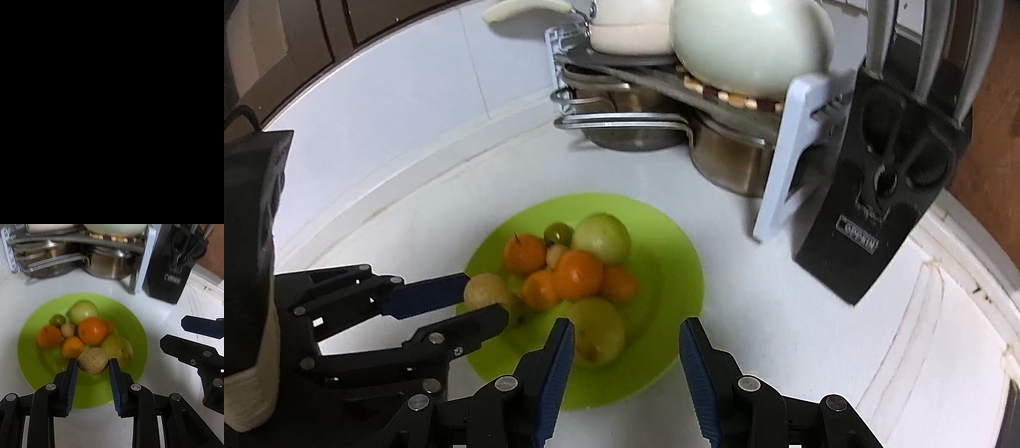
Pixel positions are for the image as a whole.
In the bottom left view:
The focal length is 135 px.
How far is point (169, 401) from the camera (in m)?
0.061
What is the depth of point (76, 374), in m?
0.108
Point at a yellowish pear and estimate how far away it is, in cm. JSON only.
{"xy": [118, 349], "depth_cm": 16.8}
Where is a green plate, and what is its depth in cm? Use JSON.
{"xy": [28, 354], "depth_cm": 19.6}
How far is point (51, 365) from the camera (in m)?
0.198
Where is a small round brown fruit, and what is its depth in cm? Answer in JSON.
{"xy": [92, 360], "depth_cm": 11.3}
